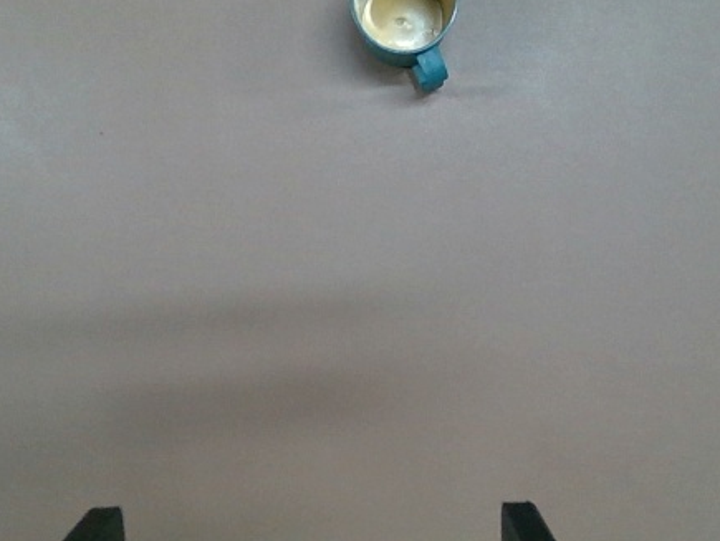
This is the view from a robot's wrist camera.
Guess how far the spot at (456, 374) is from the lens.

It's roughly 623 mm from the lens.

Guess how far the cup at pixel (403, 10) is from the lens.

It's roughly 575 mm from the lens.

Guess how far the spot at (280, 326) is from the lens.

It's roughly 624 mm from the lens.

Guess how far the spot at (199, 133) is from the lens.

It's roughly 600 mm from the lens.

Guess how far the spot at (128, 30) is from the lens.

It's roughly 589 mm from the lens.

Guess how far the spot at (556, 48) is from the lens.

It's roughly 573 mm from the lens.

